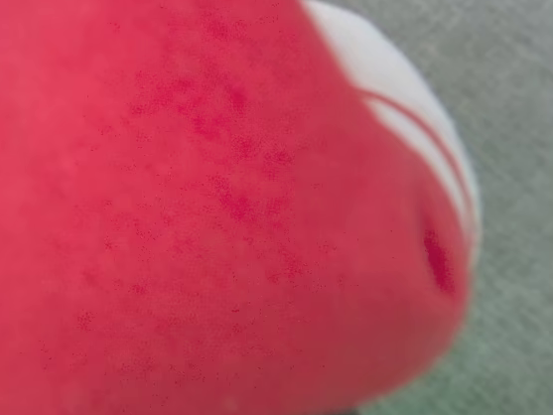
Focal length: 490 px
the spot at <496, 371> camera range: 0.10 metres
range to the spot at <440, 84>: 0.09 metres
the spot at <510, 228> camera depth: 0.09 metres
